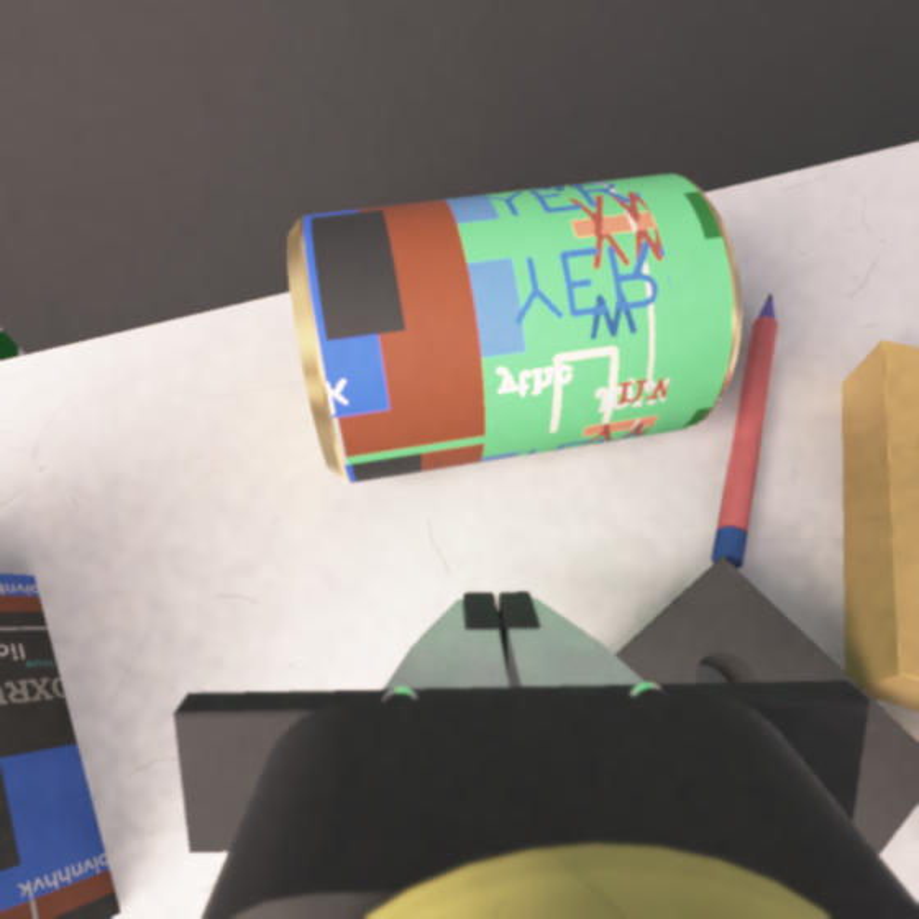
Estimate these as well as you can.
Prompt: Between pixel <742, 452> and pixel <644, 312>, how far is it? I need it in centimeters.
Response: ~7.4cm

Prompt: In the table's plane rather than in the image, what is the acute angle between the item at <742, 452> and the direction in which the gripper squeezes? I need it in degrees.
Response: ~69°

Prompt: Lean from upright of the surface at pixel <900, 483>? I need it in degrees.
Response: ~89°

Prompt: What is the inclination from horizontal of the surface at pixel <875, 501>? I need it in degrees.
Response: ~90°

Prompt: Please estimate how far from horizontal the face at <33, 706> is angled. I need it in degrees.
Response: ~62°

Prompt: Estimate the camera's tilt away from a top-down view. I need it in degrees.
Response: ~29°

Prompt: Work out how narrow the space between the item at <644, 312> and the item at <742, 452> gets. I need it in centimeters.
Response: ~2.1cm

